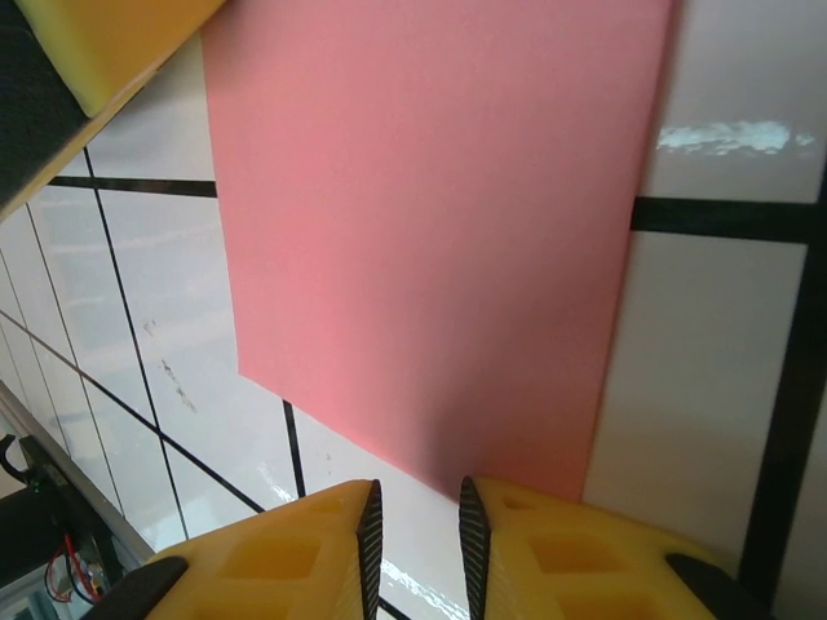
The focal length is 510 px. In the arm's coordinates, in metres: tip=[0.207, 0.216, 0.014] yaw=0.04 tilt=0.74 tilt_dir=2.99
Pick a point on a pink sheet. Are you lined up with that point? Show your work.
Pink sheet: pixel (429, 158)
Spot straight below the gripper: (446, 487)
Error right in the image ≈ -0.002 m
Error up in the image ≈ 0.061 m
Image right, in the arm's axes = (cos(yaw), sin(yaw)) = (cos(0.04), sin(0.04)) = (0.999, 0.040)
Image up, in the arm's axes = (-sin(yaw), cos(yaw)) = (-0.040, 0.999)
Move = error right × image right + error up × image up = -0.002 × (0.999, 0.040) + 0.061 × (-0.040, 0.999) = (-0.004, 0.061) m
New position = tip + move = (0.207, 0.216) + (-0.004, 0.061) = (0.203, 0.277) m
Length of the move = √((-0.004)² + 0.061²) = 0.061 m
Lined up (within 0.02 m)? 0.061 ≥ 0.02, so no
